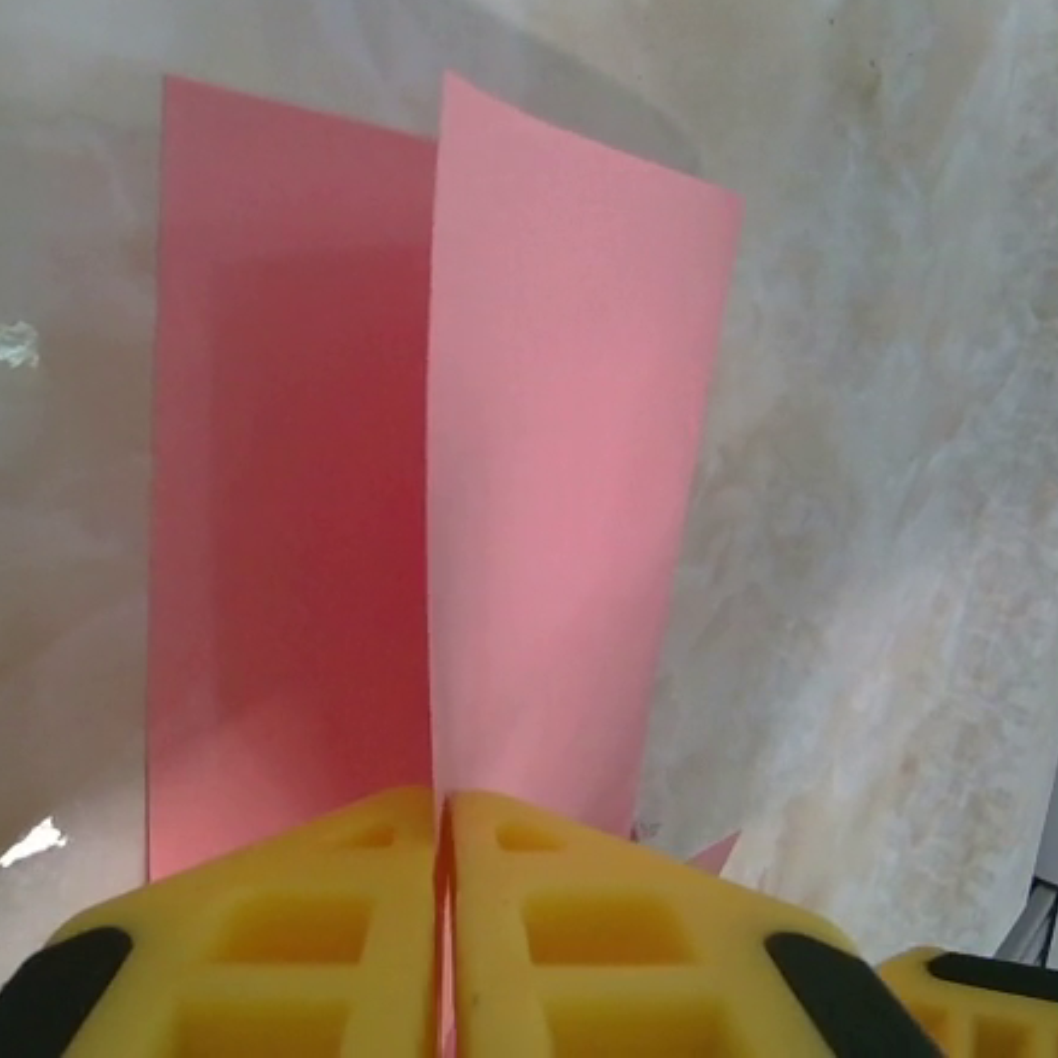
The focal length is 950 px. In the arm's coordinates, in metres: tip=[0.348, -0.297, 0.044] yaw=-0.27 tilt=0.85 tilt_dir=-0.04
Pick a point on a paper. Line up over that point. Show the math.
Paper: at (474, 332)
Spot straight below the gripper: (275, 734)
Offset right in the image: about 0.033 m
Offset up in the image: about 0.045 m
Image right, in the arm's axes = (cos(yaw), sin(yaw)) = (cos(-0.27), sin(-0.27)) = (0.964, -0.267)
Image up, in the arm's axes = (-sin(yaw), cos(yaw)) = (0.267, 0.964)
Move = offset right * image right + offset up * image up = 0.033 * (0.964, -0.267) + 0.045 * (0.267, 0.964) = (0.044, 0.035) m
New position = tip + move = (0.348, -0.297) + (0.044, 0.035) = (0.392, -0.262) m
Length of the move = sqrt(0.044^2 + 0.035^2) = 0.056 m
Lined up before moving (within 0.02 m)? 0.056 >= 0.02, so no
